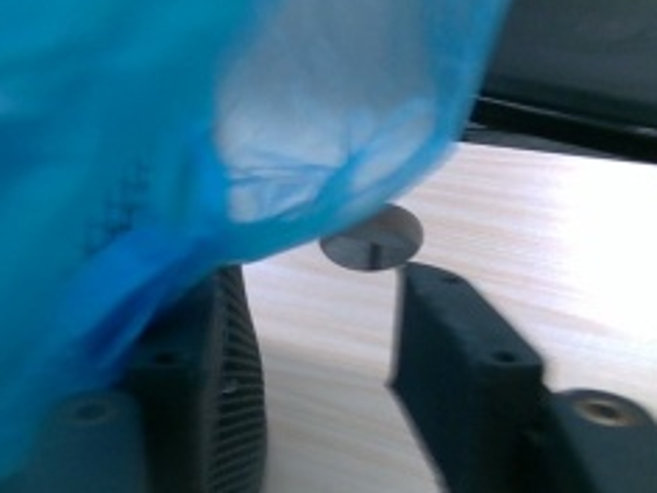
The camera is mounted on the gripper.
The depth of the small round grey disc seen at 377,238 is 0.299 m.
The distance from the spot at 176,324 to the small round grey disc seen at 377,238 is 0.219 m.
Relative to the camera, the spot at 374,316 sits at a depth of 0.260 m.
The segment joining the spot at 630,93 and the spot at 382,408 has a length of 0.709 m.
